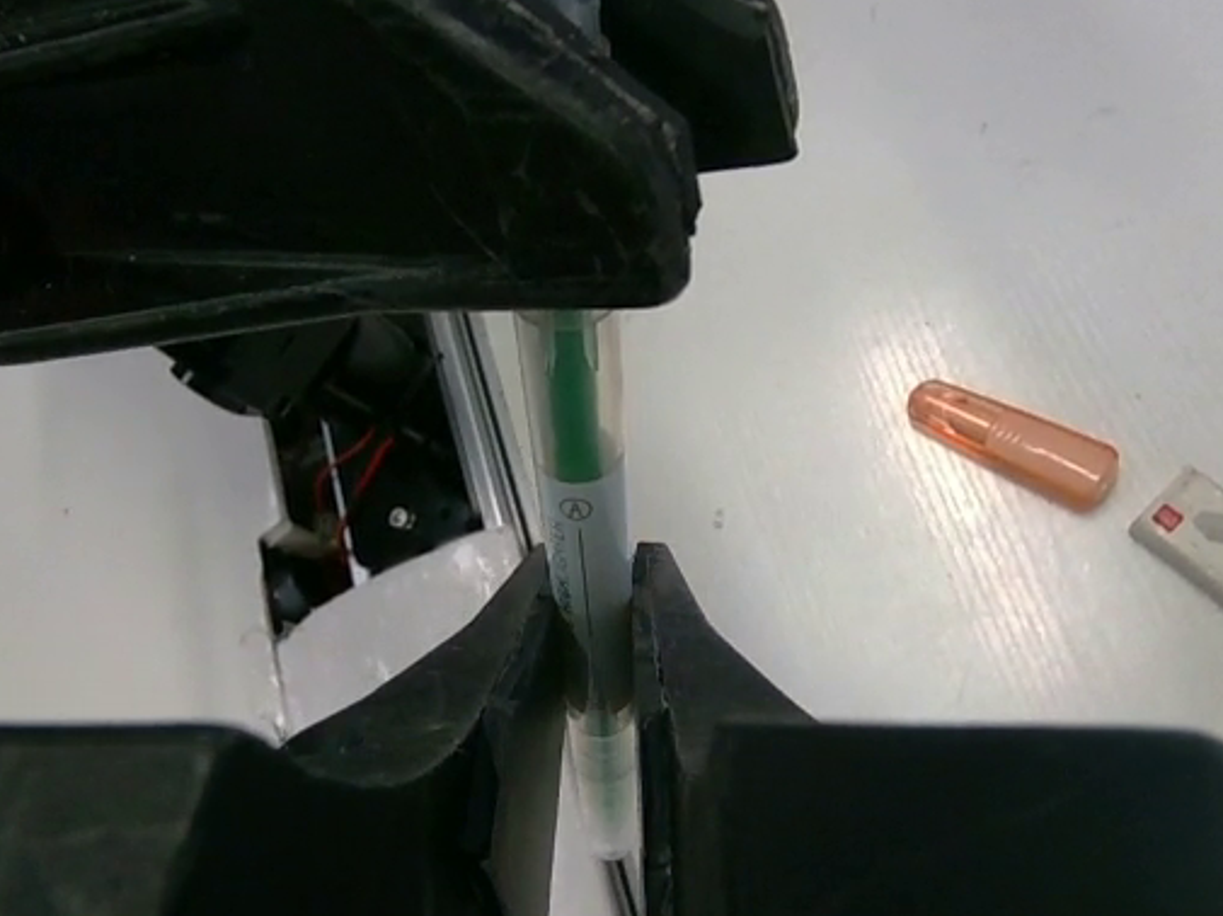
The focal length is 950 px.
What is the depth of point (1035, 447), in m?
0.375
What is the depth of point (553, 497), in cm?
11.1
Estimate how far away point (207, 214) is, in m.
0.086
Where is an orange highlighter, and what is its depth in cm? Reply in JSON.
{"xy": [1061, 461], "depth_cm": 37.0}
